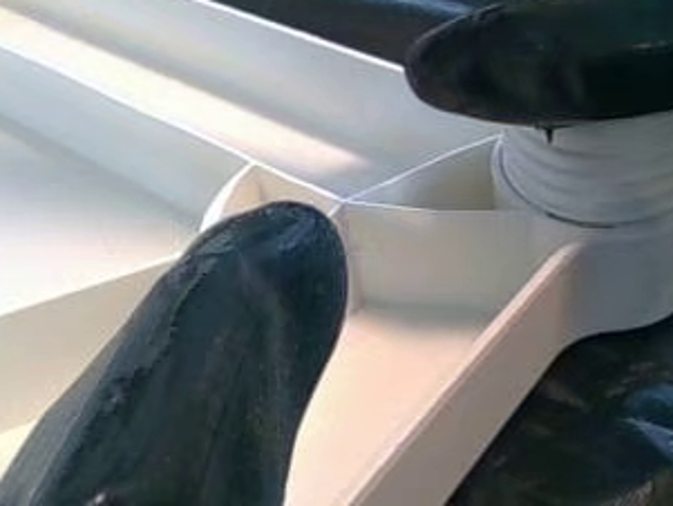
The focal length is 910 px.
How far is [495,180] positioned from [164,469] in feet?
0.511

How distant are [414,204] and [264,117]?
0.092m

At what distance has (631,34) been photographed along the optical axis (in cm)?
15.4

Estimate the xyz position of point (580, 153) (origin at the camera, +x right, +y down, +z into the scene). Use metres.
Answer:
(0.051, -0.021, 0.185)

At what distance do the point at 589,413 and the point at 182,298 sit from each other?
0.140 meters

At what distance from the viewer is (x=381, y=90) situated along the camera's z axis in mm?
255

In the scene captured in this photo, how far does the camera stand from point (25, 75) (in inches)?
11.60

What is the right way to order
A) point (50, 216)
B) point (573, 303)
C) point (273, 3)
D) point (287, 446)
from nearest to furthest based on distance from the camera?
1. point (287, 446)
2. point (573, 303)
3. point (50, 216)
4. point (273, 3)

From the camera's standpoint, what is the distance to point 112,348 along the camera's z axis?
0.076 meters

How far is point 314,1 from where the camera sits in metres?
0.353

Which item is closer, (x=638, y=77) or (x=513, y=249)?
(x=638, y=77)

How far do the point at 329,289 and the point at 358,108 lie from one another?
17.1 centimetres

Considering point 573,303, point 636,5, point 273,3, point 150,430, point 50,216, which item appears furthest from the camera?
point 273,3

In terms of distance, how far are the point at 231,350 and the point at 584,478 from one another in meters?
0.132

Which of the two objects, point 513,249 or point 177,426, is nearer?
point 177,426

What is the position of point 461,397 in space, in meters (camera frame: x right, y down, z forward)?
(0.024, 0.027, 0.175)

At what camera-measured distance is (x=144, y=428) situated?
67 mm

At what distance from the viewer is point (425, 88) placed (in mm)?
174

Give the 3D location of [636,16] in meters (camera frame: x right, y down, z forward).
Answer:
(0.053, -0.042, 0.154)

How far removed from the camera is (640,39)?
0.503 feet

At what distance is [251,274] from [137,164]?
0.632 ft

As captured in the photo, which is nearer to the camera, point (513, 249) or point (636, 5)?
point (636, 5)

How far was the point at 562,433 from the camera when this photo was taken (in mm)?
196
